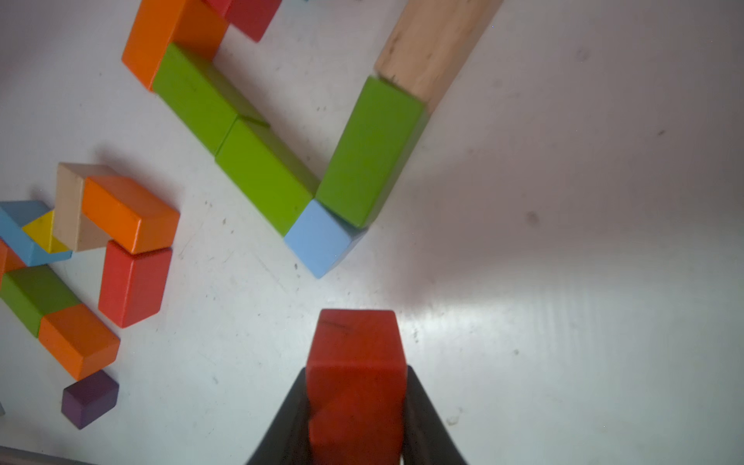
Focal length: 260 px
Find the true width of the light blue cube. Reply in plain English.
Looks like 3.3 centimetres.
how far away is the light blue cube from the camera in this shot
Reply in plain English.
The depth is 14.5 centimetres.
